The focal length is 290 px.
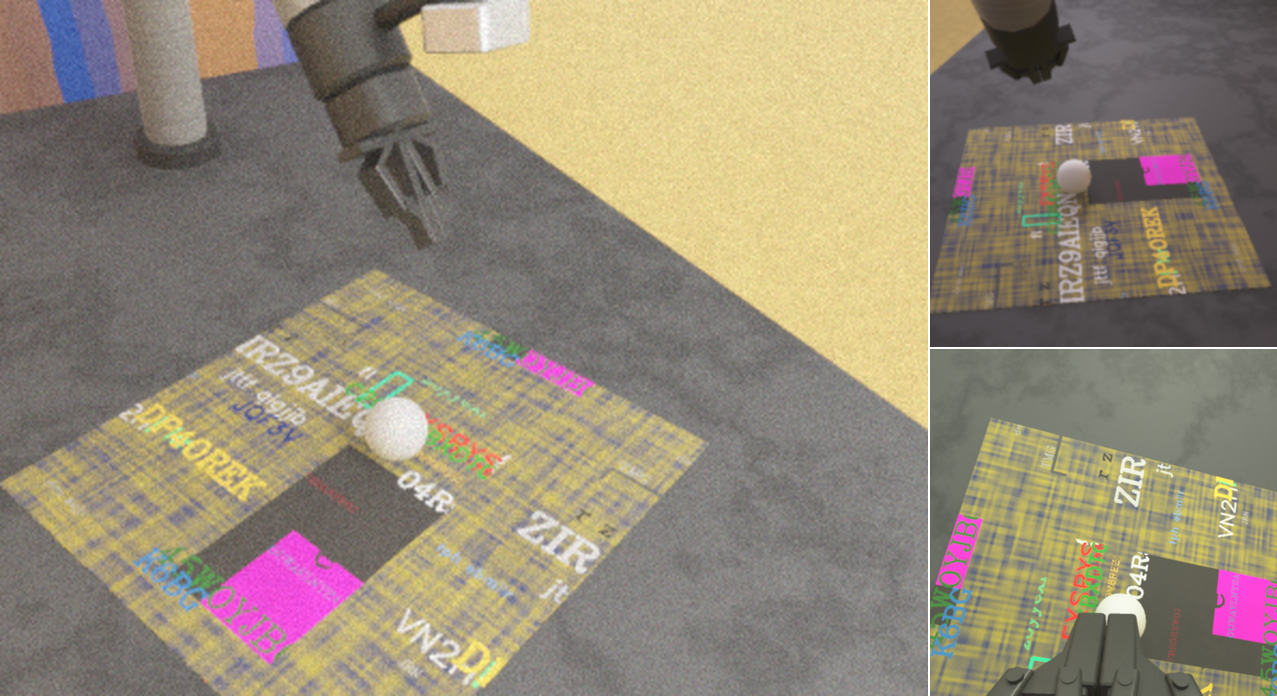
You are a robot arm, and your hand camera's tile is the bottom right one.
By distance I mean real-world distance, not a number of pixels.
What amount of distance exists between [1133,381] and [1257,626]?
283mm

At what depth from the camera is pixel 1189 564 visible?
0.281 metres

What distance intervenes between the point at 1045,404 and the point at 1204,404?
0.172 metres

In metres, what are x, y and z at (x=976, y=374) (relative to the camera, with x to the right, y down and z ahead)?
(-0.124, -0.144, 0.296)

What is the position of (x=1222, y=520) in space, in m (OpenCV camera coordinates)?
(0.124, -0.003, 0.295)

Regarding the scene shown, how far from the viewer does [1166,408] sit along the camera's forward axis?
1.032 feet

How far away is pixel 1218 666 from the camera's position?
26.4 centimetres

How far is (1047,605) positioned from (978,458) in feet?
0.484

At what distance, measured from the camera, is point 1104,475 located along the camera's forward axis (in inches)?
11.40

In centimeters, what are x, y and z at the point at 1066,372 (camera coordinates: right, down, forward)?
(-3.8, -15.6, 30.9)

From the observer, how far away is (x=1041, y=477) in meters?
0.282

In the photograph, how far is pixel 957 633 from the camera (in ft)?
0.812

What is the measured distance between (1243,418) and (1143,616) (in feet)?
0.816

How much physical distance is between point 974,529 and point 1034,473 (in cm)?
7.2

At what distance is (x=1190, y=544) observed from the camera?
0.285 meters

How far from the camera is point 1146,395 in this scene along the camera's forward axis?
31.5 cm

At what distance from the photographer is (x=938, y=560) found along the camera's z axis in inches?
10.16

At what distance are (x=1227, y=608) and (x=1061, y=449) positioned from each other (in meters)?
0.223
